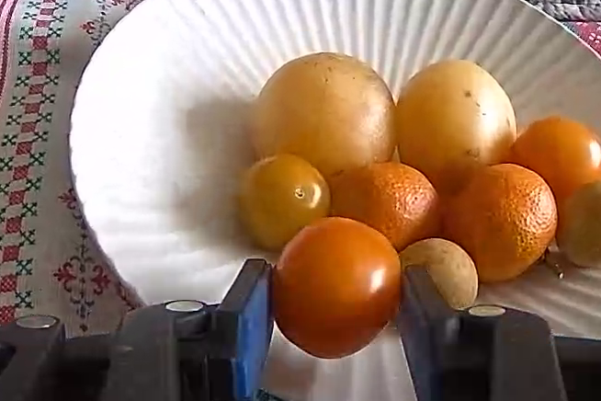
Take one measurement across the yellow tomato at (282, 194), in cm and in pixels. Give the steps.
Physical span ≈ 2.8 cm
Opposite edges: (242, 225), (316, 170)
Apparent span = sqrt((316 - 242)^2 + (225 - 170)^2) = 92 px
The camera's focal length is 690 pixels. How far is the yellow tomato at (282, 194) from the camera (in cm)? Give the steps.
Distance = focal length * physical span / apparent span = 690 * 2.8 / 92 = 21.0 cm
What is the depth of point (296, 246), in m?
0.15
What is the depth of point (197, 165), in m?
0.23
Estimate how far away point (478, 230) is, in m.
0.20
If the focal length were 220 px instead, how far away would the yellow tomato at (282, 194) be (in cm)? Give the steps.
Distance = focal length * physical span / apparent span = 220 * 2.8 / 92 = 6.7 cm
